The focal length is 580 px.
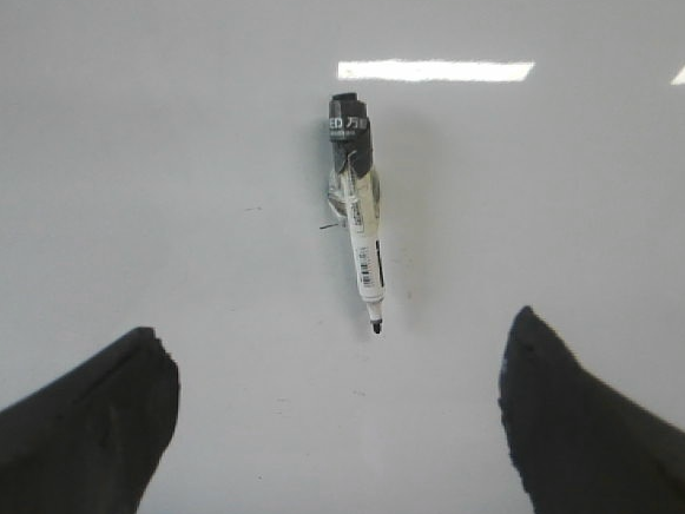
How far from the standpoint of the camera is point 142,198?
1.068ft

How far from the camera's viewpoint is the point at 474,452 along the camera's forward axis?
1.263 ft

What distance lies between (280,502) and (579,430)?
0.337 meters

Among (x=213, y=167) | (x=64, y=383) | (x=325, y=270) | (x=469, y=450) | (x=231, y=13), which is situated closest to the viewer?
(x=64, y=383)

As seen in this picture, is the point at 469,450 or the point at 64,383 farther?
the point at 469,450

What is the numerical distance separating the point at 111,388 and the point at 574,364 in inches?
2.89

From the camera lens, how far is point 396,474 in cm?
38.6

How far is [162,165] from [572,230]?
0.243m

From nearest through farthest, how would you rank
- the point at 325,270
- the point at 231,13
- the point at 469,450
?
1. the point at 231,13
2. the point at 325,270
3. the point at 469,450

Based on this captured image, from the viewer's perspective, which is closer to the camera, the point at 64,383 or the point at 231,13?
the point at 64,383

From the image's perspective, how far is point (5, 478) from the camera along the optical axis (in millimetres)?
67

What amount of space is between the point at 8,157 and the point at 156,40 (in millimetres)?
103

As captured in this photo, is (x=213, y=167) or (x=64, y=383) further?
(x=213, y=167)

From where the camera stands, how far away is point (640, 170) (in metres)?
0.343

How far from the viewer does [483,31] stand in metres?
0.316

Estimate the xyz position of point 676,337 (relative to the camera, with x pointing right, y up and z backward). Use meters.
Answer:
(0.211, -0.051, -0.372)

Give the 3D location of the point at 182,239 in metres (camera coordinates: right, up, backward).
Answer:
(-0.093, 0.010, -0.334)

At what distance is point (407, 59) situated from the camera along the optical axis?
1.039 feet

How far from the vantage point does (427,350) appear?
14.33 inches

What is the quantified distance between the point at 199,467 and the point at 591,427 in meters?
0.334

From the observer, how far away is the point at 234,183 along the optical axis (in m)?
0.327

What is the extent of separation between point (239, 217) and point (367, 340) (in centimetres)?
10.8

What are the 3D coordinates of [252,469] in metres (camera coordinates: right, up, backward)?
(-0.058, -0.136, -0.377)
